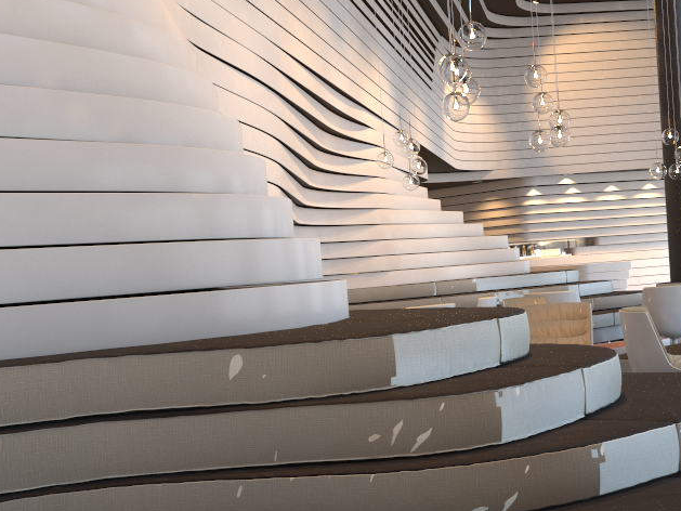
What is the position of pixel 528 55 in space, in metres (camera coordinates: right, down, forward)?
(3.69, -3.89, 18.70)

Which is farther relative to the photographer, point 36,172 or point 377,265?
point 377,265

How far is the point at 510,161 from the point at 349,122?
9108 millimetres

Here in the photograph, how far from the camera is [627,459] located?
9.32 ft

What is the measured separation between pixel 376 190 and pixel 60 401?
8.34 meters

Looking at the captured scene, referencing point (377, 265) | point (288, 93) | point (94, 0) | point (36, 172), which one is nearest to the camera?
point (36, 172)

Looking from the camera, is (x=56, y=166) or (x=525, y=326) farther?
(x=525, y=326)

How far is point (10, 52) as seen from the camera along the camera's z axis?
328cm

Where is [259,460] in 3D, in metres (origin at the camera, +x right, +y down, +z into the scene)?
(-0.24, 0.60, 2.77)

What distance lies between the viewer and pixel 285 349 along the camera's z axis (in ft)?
9.26

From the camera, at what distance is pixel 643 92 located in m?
18.6

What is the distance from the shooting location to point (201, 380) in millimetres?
2816

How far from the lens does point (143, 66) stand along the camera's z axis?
147 inches

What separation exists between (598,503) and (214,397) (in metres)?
1.17

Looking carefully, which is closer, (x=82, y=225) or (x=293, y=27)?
(x=82, y=225)

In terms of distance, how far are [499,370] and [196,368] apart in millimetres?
1037

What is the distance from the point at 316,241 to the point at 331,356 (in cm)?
122

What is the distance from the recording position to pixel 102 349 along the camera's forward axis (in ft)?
10.1

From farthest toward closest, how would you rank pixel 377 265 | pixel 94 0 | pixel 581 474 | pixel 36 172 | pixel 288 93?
pixel 377 265, pixel 288 93, pixel 94 0, pixel 36 172, pixel 581 474

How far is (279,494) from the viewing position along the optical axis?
2.66 metres

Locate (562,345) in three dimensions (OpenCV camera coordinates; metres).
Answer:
(0.92, 0.38, 3.91)

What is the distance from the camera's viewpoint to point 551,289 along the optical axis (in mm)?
12008

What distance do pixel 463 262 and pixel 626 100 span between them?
8.44 meters
